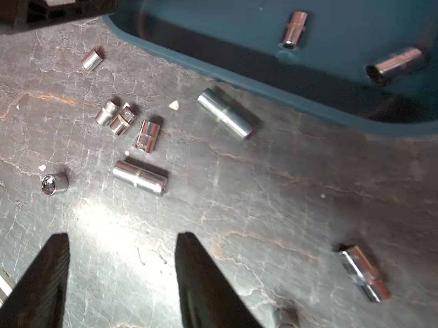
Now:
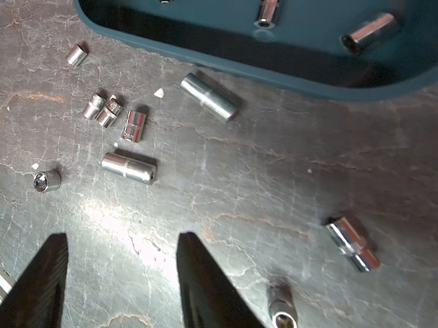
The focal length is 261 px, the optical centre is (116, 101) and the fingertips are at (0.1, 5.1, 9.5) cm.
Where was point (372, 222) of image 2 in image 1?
[384, 252]
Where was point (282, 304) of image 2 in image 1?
out of view
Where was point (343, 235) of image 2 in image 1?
[355, 263]
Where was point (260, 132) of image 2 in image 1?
[275, 153]
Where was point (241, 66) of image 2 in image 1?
[261, 85]
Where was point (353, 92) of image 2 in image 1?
[376, 125]
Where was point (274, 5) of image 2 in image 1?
[300, 28]
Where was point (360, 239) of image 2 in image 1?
[373, 268]
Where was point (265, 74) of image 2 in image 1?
[284, 96]
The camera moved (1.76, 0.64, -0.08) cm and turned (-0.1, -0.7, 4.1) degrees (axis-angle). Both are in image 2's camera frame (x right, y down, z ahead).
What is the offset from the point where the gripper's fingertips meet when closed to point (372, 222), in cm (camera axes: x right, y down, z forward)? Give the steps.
Match in image 1: (384, 252)
Lens distortion: small
Without the rotation = (384, 252) rotated by (0.1, 0.7, -4.1) degrees = (401, 233)
Disparity in x = 401 - 372 = 29 px
Pixels from centre = 401 - 116 = 285 px
Depth = (focal length · move right - pixels from centre · move ahead) / disparity = (261 · 1.76 - 285 · (-0.08)) / 29 = (459.36 - (-22.8)) / 29 = 482.16 / 29 = 16.6 cm
Right of the camera ≈ 16.3 cm
Down from the camera ≈ 7.2 cm
Offset = (right, down, depth) - fingertips = (16.3, 7.2, 16.6) - (0.1, 5.1, 9.5) = (16.2, 2.1, 7.1) cm
Would closing now pinch that exact spot? no
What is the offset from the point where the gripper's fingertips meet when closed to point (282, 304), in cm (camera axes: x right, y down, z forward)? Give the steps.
Match in image 1: out of view, so can't triangulate
Depth by eye ≈ 16.7 cm
Right of the camera ≈ 10.6 cm
Down from the camera ≈ 12.2 cm
Offset = (right, down, depth) - fingertips = (10.6, 12.2, 16.7) - (0.1, 5.1, 9.5) = (10.5, 7.1, 7.2) cm
Would closing now pinch that exact spot? no
